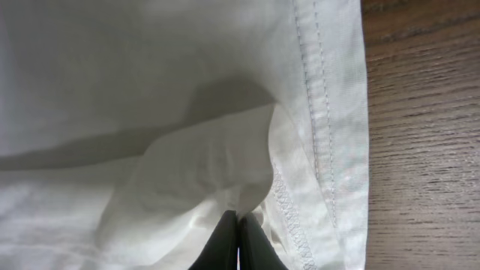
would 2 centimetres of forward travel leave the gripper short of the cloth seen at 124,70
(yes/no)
Yes
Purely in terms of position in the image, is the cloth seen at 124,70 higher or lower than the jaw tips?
Higher
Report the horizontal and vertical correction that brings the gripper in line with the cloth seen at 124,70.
5 centimetres left, 5 centimetres up
